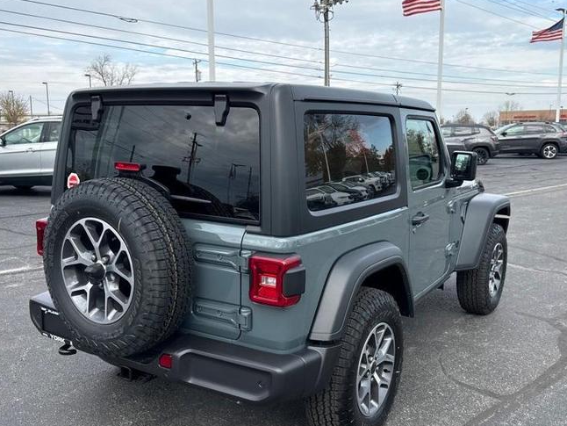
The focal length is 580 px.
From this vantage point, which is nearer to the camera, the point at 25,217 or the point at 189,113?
the point at 189,113

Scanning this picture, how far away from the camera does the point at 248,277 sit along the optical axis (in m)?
2.62

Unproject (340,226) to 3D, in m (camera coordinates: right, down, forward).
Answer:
(0.28, 0.07, 2.88)

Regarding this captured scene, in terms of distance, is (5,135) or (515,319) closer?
(515,319)

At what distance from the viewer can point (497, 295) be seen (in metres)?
5.21

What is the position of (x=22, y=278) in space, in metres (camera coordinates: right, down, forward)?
(-2.72, 0.69, 6.04)

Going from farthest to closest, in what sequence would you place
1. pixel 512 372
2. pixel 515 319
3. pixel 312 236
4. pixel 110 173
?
pixel 515 319 > pixel 512 372 > pixel 110 173 > pixel 312 236

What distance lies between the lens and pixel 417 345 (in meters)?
4.36

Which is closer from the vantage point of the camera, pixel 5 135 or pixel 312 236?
pixel 312 236

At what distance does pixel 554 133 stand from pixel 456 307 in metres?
25.9

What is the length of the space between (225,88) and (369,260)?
43.9 inches

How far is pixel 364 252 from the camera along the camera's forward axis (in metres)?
2.99

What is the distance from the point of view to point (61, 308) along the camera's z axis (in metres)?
2.87

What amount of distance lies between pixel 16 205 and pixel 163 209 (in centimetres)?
998

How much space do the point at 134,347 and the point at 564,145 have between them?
95.7 ft

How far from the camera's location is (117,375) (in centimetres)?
377

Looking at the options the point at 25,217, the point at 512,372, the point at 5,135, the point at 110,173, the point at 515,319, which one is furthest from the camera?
the point at 5,135

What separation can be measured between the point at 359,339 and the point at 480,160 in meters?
19.8

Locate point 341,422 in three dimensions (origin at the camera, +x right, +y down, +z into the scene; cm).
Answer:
(29, 102, 281)

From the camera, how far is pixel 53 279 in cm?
287

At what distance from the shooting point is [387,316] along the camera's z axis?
311cm

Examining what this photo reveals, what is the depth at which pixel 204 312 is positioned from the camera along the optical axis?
9.13 feet

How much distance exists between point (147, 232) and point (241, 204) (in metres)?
0.45
